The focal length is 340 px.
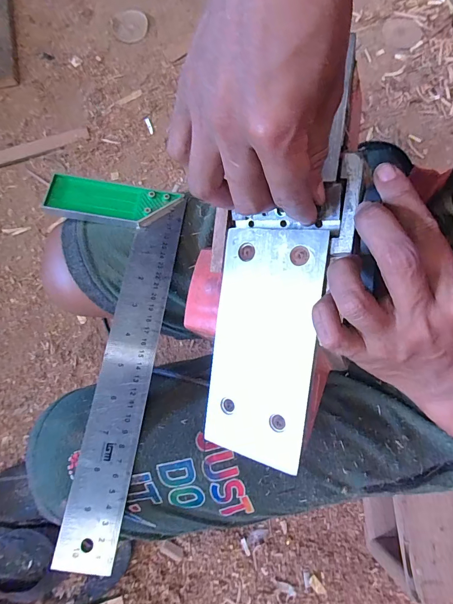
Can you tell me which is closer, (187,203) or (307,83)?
(307,83)

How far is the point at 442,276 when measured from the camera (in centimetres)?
18.4

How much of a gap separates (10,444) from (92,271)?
19.52 inches

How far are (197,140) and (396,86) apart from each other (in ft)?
2.77

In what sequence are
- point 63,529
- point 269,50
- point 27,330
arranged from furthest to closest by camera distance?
point 27,330 → point 63,529 → point 269,50

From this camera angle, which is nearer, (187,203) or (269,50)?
(269,50)

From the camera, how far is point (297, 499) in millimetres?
276

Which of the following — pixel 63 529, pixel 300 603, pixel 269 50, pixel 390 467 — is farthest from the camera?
pixel 300 603

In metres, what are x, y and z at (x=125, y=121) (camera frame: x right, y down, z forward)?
(-0.224, -0.401, 0.764)

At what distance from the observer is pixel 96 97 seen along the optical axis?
2.557ft

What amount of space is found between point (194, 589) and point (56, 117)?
971mm

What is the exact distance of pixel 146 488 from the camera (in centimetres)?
25.2

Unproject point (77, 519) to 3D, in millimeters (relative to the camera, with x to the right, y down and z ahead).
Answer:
(-103, 150, 238)

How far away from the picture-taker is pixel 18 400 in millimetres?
635

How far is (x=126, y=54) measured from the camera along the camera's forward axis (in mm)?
815

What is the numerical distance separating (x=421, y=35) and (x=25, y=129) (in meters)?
0.96

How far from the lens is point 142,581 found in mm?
565

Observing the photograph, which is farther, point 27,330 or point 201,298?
point 27,330

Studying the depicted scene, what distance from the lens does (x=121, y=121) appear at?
76.8cm

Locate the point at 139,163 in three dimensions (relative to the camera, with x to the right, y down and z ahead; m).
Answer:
(-0.187, -0.298, 0.741)

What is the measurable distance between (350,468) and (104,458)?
193 millimetres

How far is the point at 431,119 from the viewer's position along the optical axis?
792 mm

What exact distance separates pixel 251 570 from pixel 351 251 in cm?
60.4
